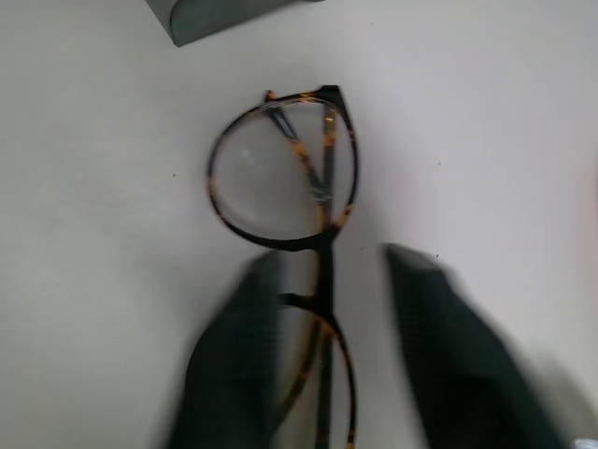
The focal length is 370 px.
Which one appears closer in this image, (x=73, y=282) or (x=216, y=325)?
(x=216, y=325)

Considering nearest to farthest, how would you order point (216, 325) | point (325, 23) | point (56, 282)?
point (216, 325) < point (56, 282) < point (325, 23)

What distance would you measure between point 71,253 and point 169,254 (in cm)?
2.6

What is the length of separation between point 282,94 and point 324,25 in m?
0.038

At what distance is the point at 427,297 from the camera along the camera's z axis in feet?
0.244

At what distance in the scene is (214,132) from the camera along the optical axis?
119 mm

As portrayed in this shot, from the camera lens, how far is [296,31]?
0.137 meters

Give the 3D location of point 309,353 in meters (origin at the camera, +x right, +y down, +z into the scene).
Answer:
(0.004, 0.036, 0.104)

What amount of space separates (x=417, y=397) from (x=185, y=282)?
67mm

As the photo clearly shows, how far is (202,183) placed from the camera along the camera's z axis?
11.4 centimetres

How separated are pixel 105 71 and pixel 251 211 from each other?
61 mm

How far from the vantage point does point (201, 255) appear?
10.9cm

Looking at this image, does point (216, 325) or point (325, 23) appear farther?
point (325, 23)

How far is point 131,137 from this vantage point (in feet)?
0.360

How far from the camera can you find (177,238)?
0.108m

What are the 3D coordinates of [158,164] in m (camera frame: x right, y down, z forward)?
(-0.041, -0.018, 0.111)

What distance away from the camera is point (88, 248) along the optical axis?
10.3 cm

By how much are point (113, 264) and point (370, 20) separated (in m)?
0.136

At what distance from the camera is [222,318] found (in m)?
0.072

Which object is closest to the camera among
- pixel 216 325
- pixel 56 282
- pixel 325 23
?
pixel 216 325

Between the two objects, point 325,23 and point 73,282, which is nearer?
point 73,282

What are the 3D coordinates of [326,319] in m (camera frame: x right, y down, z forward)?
(0.009, 0.027, 0.105)
